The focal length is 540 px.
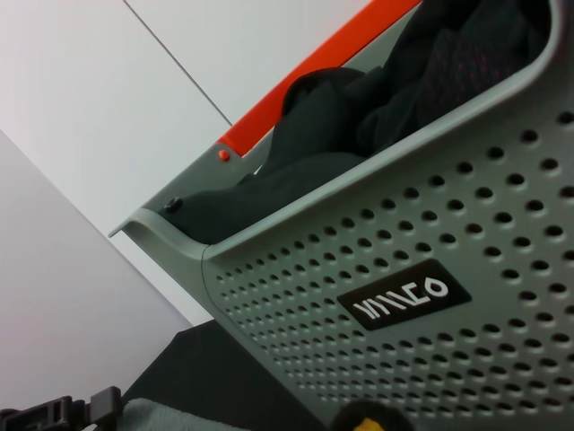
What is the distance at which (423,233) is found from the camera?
0.604 ft

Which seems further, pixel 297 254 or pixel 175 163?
pixel 175 163

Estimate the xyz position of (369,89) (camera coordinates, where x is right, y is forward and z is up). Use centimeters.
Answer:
(3.9, 28.3, 6.7)

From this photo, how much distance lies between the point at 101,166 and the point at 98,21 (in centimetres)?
21.3

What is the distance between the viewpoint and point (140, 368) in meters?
0.83

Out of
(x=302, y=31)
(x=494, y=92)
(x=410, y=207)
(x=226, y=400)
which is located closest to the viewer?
(x=494, y=92)

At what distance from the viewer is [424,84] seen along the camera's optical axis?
165 mm

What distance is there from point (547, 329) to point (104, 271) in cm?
75.1

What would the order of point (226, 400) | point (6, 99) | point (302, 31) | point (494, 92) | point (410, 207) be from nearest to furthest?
point (494, 92) → point (410, 207) → point (302, 31) → point (226, 400) → point (6, 99)

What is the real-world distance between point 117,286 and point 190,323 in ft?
0.45

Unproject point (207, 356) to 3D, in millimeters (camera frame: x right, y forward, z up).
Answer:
(-115, 734, -187)

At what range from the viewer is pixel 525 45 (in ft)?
0.62

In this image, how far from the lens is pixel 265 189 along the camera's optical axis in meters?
0.24

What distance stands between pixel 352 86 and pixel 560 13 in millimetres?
171

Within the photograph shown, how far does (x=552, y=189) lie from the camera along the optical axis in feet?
0.51

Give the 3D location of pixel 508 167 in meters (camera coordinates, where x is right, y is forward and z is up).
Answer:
(0.061, 0.156, 0.014)

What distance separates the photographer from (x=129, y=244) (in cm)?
83.3

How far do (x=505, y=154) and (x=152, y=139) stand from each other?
55.1 cm

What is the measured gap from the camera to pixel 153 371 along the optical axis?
0.82 m

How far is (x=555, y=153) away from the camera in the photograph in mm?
147

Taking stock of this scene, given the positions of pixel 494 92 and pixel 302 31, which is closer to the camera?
pixel 494 92

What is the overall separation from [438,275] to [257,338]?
13.7 centimetres

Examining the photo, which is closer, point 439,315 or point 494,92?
point 494,92
